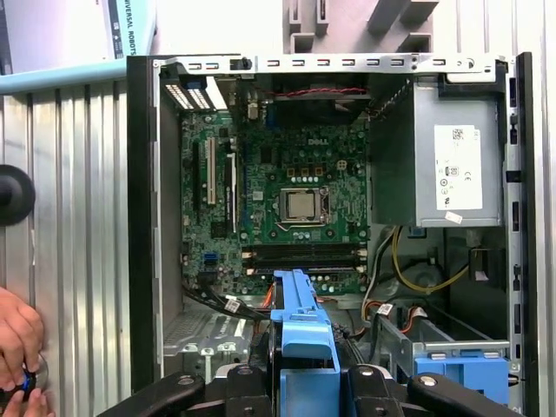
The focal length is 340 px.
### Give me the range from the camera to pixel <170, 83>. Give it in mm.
333 mm

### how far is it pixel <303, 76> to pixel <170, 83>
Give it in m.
0.131 m

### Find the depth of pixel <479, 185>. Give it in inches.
12.4 in

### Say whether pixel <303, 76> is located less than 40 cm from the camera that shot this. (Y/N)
Y

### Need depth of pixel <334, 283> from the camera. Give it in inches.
17.7 in

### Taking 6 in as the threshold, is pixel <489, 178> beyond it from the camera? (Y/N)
Y

